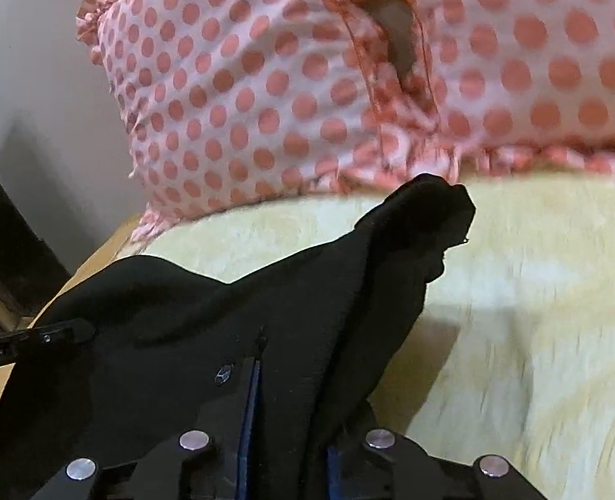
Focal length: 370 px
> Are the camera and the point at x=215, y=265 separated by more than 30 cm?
Yes.
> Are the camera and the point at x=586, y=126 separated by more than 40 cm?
No.
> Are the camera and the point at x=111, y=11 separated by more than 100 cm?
No.
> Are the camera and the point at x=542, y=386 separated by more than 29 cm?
No.
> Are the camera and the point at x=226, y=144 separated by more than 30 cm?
Yes.
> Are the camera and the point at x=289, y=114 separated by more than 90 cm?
No.
